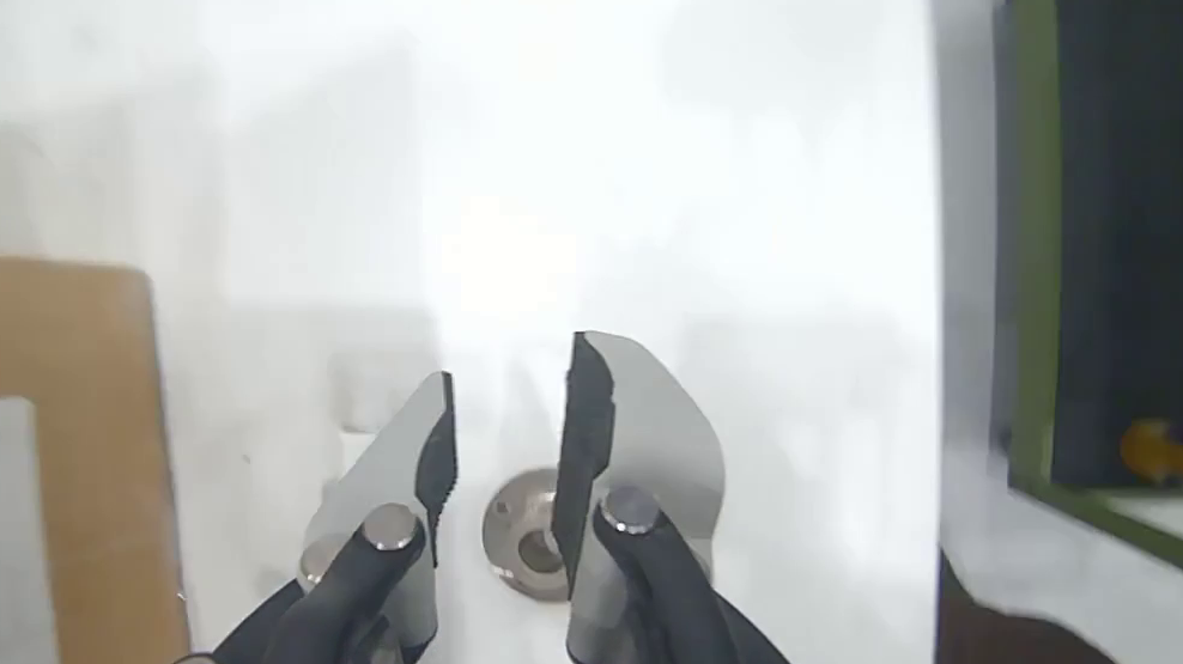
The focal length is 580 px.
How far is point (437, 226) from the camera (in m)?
0.234
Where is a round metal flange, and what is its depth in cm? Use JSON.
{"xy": [519, 518], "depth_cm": 21.7}
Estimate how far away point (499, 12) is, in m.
0.218
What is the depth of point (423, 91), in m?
0.228
